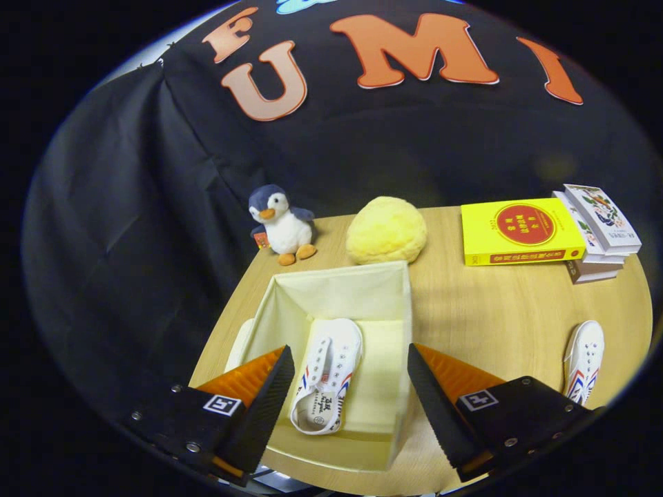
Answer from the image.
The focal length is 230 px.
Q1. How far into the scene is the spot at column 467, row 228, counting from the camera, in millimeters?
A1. 425

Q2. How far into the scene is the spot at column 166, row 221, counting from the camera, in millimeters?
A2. 774

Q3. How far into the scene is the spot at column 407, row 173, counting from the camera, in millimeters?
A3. 592

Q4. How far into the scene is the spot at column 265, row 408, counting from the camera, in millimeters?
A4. 78

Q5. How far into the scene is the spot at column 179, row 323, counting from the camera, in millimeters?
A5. 766

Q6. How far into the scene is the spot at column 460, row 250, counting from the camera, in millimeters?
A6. 435

